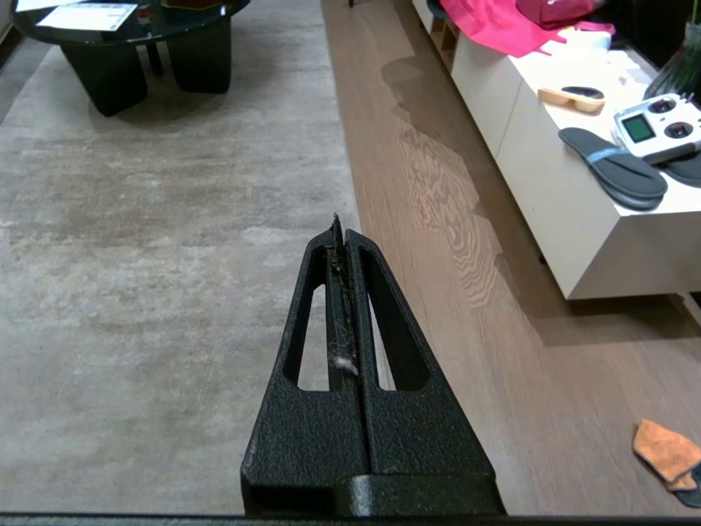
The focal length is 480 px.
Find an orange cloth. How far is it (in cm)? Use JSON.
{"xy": [665, 448], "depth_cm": 103.9}
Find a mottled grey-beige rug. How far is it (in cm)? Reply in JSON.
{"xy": [52, 382], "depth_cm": 121.5}
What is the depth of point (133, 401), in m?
1.172
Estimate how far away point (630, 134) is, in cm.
108.9
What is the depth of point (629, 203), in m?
0.984
